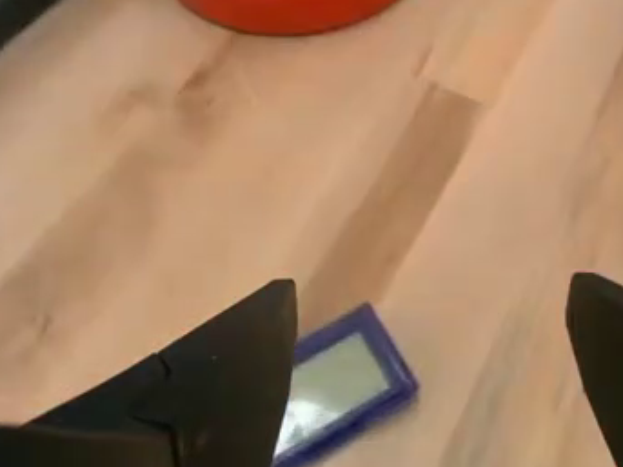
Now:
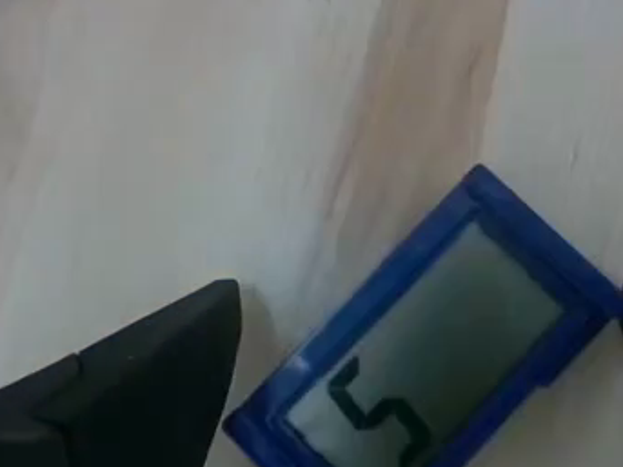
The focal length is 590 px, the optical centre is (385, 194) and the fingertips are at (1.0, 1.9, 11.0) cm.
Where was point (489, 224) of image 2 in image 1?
[365, 335]
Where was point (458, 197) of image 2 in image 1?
[351, 316]
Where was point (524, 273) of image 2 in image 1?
[375, 364]
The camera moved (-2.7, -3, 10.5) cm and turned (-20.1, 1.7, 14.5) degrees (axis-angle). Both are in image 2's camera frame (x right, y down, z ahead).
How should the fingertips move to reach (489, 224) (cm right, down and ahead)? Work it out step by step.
Match in image 1: (365, 335)
Lens distortion: small
Without the rotation = (365, 335) rotated by (20.1, -1.7, -14.5) degrees = (357, 130)
Shift in x = 357 - 489 = -132 px
Pixels from centre = 357 - 385 = -28 px
Depth = (focal length × move right - pixels from centre × move ahead) / shift = (590 × (-2.7) - (-28) × 10.5) / (-132) = (-1593 - (-294)) / (-132) = -1299 / (-132) = 9.8 cm
Right of the camera = (x - centre x) × depth / focal length = (489 - 385) × 9.8 / 590 = 1.7 cm
Down from the camera = (y - centre y) × depth / focal length = (224 - 194) × 9.8 / 590 = 0.5 cm
Offset = (right, down, depth) - fingertips = (1.7, 0.5, 9.8) - (1.0, 1.9, 11.0) = (0.7, -1.4, -1.2) cm
Is that point where the fingertips would close? maybe
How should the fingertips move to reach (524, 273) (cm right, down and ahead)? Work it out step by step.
Match in image 1: (375, 364)
Lens distortion: small
Without the rotation = (375, 364) rotated by (20.1, -1.7, -14.5) degrees = (374, 154)
Shift in x = 374 - 524 = -150 px
Pixels from centre = 374 - 385 = -11 px
Depth = (focal length × move right - pixels from centre × move ahead) / shift = (590 × (-2.7) - (-11) × 10.5) / (-150) = (-1593 - (-115.5)) / (-150) = -1477.5 / (-150) = 9.8 cm
Right of the camera = (x - centre x) × depth / focal length = (524 - 385) × 9.8 / 590 = 2.3 cm
Down from the camera = (y - centre y) × depth / focal length = (273 - 194) × 9.8 / 590 = 1.3 cm
Offset = (right, down, depth) - fingertips = (2.3, 1.3, 9.8) - (1.0, 1.9, 11.0) = (1.3, -0.6, -1.2) cm
Is that point where the fingertips would close? yes
